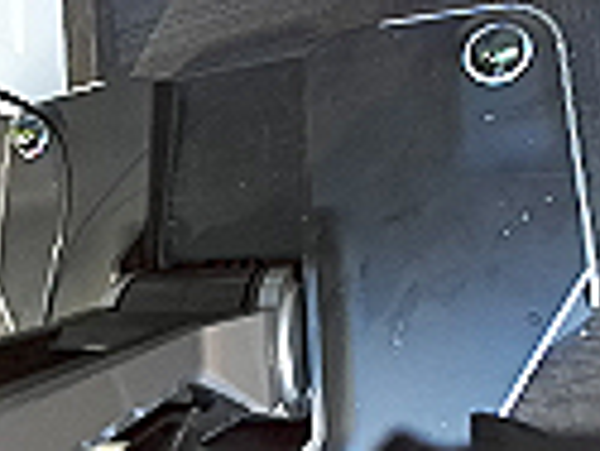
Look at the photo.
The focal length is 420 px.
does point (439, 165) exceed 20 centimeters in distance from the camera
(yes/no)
yes
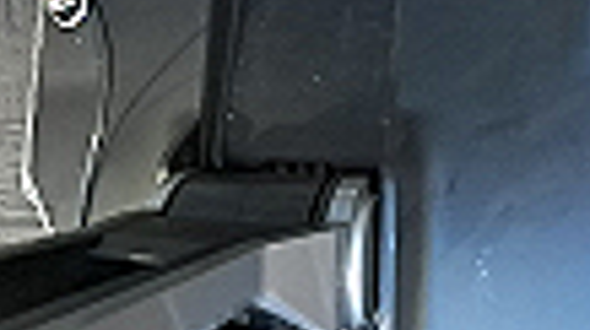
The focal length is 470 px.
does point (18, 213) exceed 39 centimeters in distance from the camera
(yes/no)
yes
